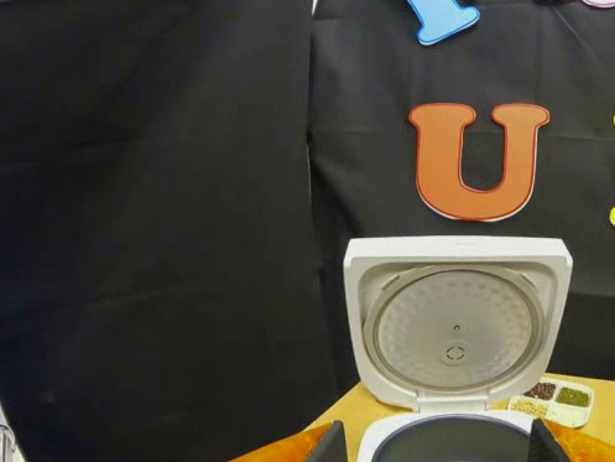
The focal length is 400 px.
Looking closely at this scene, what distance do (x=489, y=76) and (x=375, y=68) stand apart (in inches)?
10.79

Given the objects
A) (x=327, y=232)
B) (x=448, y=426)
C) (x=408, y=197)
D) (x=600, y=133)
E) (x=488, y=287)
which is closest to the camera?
(x=488, y=287)

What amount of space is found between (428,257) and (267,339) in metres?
0.693

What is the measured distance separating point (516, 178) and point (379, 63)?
1.496 feet

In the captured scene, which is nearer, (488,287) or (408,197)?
(488,287)

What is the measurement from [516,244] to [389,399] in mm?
261

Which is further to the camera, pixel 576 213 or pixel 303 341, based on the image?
pixel 303 341

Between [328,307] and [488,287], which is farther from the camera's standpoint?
[328,307]

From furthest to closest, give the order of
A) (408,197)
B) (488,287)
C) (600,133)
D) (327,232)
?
(327,232) → (408,197) → (600,133) → (488,287)

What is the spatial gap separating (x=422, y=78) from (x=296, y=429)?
107.6 cm

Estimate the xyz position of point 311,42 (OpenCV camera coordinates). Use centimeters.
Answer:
(-3.3, -55.4, 94.2)

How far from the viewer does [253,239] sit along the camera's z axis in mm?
903

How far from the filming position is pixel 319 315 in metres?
1.026

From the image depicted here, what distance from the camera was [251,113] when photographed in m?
0.866

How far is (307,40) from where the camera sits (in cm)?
91.1

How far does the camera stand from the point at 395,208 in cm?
88.7

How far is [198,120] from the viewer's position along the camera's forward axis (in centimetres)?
79.8

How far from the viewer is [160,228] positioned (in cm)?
78.1

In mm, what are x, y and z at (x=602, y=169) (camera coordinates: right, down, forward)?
(572, -157, 620)

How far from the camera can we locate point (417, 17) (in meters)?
0.806

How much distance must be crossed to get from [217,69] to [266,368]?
31.07 inches

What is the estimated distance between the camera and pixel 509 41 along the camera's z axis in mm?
696

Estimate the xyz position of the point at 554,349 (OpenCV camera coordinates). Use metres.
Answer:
(0.519, 0.297, 0.692)
